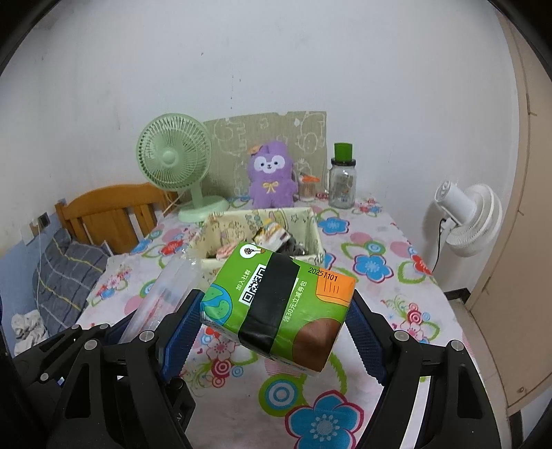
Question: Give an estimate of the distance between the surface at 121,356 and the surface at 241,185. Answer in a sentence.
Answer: From the surface at 121,356 to the surface at 241,185 it is 27.8 in.

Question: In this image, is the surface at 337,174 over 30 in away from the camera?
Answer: No.

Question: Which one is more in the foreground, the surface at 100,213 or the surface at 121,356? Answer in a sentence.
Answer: Of the surface at 100,213 and the surface at 121,356, the camera is closer to the surface at 121,356.

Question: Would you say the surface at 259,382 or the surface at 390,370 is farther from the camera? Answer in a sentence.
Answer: Of the surface at 259,382 and the surface at 390,370, the more remote from the camera is the surface at 259,382.

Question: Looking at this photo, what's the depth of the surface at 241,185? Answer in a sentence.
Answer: The estimated depth of the surface at 241,185 from the camera is 28.5 in.

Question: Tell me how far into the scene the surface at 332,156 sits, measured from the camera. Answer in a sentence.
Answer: The image puts the surface at 332,156 at a depth of 25.7 in.

